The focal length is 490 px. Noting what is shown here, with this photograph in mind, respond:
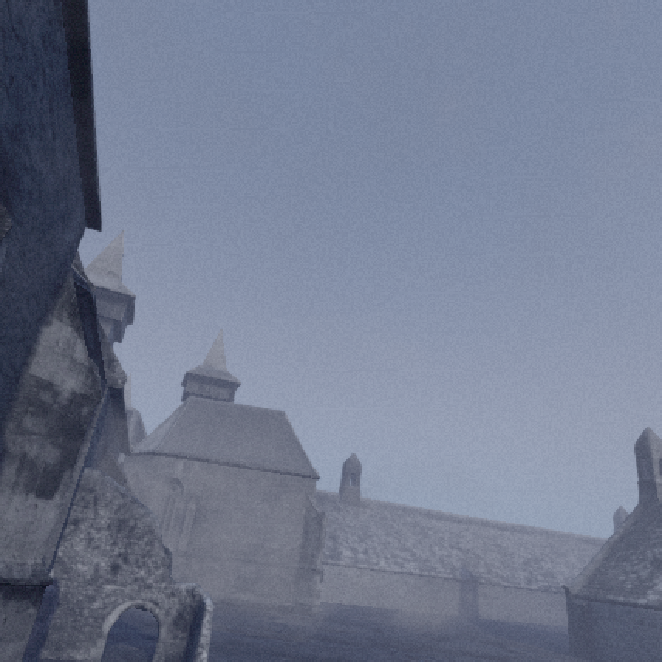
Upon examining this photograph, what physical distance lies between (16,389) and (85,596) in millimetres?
9366

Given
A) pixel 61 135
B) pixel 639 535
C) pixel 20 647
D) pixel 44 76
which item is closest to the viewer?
pixel 44 76

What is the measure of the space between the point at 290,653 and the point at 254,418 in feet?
61.5

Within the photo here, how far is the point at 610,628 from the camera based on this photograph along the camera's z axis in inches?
967

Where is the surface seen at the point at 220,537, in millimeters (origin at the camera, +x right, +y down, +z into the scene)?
(-6454, 12101, 29066)

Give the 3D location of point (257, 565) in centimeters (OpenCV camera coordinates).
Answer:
(-423, 1356, 2869)

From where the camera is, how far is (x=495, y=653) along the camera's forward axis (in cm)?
2323

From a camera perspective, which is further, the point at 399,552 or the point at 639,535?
the point at 399,552

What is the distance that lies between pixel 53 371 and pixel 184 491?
2487 cm

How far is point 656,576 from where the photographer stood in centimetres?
2426

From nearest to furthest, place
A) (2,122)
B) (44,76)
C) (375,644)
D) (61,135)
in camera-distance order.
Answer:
(2,122) < (44,76) < (61,135) < (375,644)

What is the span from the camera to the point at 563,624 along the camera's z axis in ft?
150

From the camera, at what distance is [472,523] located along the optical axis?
52904 millimetres

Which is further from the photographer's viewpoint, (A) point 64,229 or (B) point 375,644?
(B) point 375,644

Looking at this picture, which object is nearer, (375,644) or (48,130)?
(48,130)

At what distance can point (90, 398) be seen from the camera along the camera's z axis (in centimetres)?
759

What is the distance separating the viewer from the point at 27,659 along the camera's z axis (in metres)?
12.1

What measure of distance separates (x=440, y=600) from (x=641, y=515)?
20.1 meters

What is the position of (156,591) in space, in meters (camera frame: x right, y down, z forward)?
(-4.74, 7.12, 13.57)

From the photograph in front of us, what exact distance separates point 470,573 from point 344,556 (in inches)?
491

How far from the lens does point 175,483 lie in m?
30.1

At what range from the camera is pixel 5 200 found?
4.68 meters

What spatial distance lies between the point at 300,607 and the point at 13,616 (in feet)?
81.2
